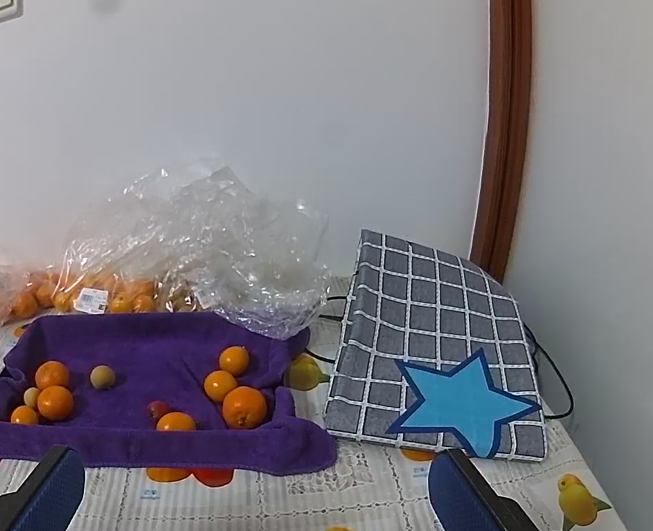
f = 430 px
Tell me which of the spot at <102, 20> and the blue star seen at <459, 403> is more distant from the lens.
the spot at <102, 20>
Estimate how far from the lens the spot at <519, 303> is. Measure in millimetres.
approximately 683 mm
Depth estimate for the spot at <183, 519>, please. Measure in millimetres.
approximately 289 mm
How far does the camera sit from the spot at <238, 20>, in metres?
approximately 0.55 m
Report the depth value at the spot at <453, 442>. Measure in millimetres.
approximately 370 mm
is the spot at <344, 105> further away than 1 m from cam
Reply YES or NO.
NO
